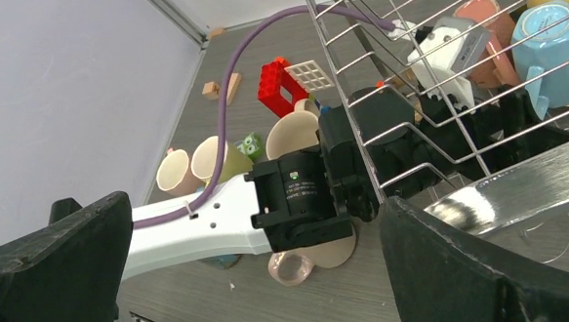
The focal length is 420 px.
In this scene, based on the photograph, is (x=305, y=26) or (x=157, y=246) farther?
(x=305, y=26)

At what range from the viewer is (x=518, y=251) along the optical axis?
1.709 feet

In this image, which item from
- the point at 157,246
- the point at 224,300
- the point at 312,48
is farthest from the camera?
the point at 312,48

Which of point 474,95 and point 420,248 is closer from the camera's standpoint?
point 420,248

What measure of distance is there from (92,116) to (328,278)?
65.0cm

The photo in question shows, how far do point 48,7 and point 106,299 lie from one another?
0.933m

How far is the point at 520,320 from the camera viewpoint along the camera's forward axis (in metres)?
0.071

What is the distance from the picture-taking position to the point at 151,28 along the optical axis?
1.061m

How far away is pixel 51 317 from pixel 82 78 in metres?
0.949

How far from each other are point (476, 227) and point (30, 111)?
2.977 feet

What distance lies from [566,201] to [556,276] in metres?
0.078

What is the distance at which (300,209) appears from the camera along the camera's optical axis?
356mm

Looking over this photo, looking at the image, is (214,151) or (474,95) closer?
(474,95)

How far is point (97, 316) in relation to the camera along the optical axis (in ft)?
0.379

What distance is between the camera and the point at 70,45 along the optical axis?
2.939ft

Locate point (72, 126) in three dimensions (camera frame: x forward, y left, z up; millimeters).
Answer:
(905, 468, 76)

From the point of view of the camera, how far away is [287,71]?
0.673m

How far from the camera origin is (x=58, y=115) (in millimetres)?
880

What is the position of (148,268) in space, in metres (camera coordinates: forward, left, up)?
(0.392, 0.128, -0.101)

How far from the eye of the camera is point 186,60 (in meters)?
1.154

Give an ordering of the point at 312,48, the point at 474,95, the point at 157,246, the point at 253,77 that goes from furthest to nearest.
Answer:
1. the point at 253,77
2. the point at 312,48
3. the point at 157,246
4. the point at 474,95

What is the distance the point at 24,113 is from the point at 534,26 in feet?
2.871

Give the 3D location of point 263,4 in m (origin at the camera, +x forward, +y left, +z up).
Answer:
(0.999, 0.052, 0.375)
